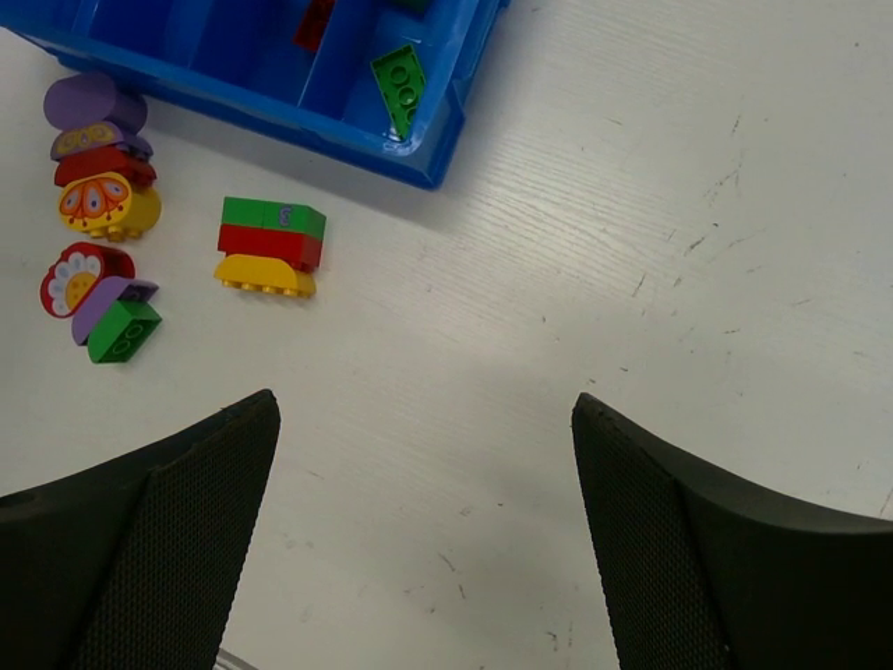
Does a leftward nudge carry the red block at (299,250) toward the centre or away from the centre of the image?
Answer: away from the centre
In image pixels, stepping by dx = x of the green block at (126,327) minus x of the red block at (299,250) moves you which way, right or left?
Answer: left
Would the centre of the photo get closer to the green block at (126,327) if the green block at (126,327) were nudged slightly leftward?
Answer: no
